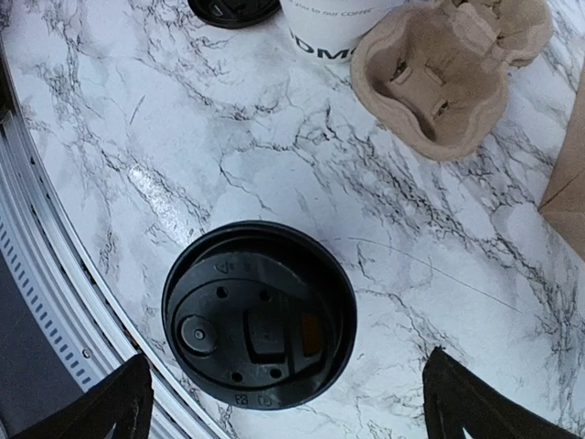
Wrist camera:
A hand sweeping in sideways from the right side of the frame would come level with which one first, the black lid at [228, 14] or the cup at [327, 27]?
the cup

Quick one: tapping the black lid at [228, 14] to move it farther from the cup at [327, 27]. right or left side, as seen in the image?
right

